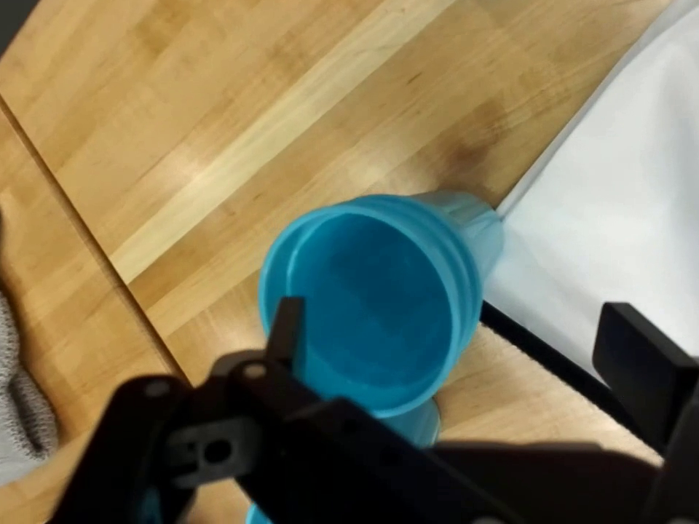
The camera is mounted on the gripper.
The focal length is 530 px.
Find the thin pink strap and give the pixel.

Not in this picture

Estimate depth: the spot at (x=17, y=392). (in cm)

48.0 centimeters

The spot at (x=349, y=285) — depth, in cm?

22.0 centimeters

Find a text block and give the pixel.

Not in the image

